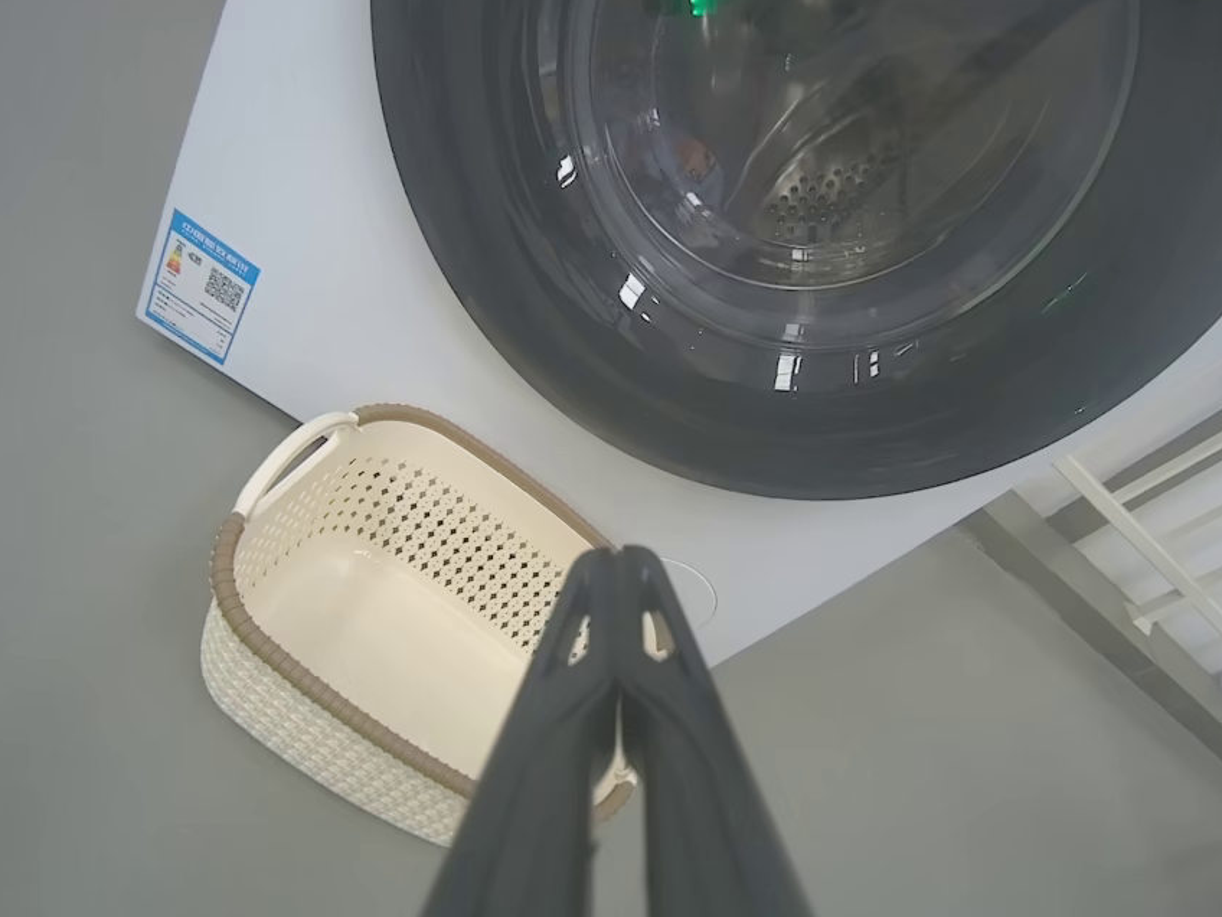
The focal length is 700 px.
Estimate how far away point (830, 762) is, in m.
0.754
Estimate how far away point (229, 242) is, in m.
0.478
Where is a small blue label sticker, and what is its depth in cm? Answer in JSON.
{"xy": [205, 278], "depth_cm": 49.9}
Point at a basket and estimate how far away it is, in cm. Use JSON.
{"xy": [397, 548], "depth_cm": 56.0}
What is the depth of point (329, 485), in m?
0.495
